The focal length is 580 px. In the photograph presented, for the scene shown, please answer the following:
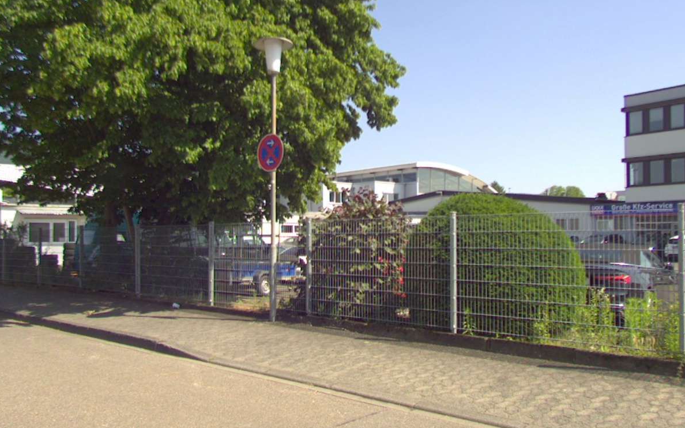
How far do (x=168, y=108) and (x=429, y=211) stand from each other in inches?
225

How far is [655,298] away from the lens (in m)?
7.20

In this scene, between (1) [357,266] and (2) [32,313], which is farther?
(2) [32,313]

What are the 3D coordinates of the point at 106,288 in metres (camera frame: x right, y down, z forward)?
(-5.26, 1.61, 12.61)

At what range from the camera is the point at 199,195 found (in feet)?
36.9

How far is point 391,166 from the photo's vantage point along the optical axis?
75974 millimetres

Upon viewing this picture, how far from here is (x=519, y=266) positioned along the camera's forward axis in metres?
7.31

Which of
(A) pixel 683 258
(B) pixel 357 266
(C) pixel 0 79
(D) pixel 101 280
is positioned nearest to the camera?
(A) pixel 683 258

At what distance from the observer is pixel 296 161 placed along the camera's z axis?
12.0 metres

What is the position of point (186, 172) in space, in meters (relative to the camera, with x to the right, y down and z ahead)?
(-3.77, -0.98, 13.76)

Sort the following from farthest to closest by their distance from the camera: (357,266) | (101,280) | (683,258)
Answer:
(101,280) > (357,266) > (683,258)

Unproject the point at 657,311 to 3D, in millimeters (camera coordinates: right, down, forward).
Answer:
(3882, 1168, 7254)

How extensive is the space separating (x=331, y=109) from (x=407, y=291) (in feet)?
15.3

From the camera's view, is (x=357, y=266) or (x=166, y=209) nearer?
(x=357, y=266)

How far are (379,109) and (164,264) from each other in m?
6.57

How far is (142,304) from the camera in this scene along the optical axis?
1016 centimetres

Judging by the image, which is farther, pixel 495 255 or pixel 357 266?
pixel 357 266

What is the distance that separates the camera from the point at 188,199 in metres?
13.1

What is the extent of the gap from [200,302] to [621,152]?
125ft

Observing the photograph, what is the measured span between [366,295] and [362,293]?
61 mm

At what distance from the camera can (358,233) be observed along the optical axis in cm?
875

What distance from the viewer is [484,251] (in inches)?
293

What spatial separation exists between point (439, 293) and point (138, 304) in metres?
5.44
